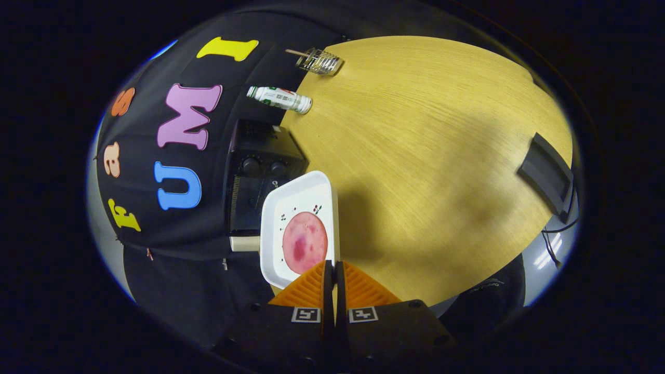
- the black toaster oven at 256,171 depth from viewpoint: 34 cm
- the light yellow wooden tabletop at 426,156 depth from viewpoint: 20 cm
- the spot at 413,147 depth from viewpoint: 21 cm
